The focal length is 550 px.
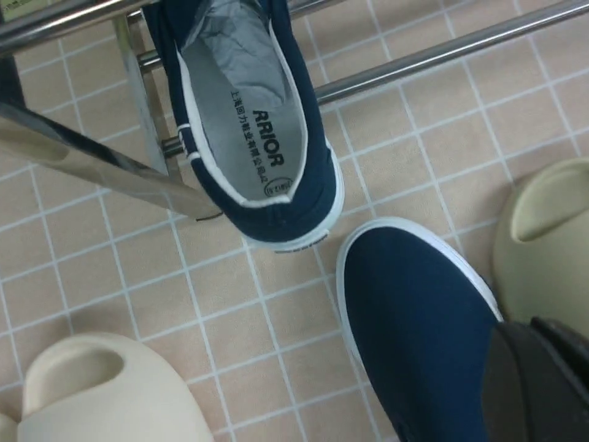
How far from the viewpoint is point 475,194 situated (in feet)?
1.244

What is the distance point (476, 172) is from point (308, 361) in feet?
0.573

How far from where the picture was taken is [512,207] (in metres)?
0.359

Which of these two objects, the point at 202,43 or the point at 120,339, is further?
the point at 120,339

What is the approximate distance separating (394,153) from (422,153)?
0.019 metres

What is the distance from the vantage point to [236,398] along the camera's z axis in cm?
38.9

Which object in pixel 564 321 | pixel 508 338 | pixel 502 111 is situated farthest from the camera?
pixel 502 111

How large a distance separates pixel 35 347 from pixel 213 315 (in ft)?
0.457

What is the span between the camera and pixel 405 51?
0.403 m

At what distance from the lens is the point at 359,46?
41.0cm

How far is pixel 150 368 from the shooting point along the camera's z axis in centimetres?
37.7

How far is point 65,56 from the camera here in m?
0.453

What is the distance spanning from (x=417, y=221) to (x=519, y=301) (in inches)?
3.32

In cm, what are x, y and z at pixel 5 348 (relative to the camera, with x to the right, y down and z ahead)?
(-21.8, 9.6, 42.5)

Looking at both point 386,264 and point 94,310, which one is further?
point 94,310

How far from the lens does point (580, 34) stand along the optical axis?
0.382 m

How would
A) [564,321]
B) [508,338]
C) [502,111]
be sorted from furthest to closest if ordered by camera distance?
[502,111] > [564,321] > [508,338]

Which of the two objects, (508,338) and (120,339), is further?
(120,339)

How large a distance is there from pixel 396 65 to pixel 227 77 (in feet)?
0.339

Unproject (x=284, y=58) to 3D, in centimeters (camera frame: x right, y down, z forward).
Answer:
(-0.5, -7.9, 26.9)

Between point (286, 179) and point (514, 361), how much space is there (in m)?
0.200

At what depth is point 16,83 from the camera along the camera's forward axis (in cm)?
20.6

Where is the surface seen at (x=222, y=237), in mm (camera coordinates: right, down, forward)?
(-53, 12, 408)
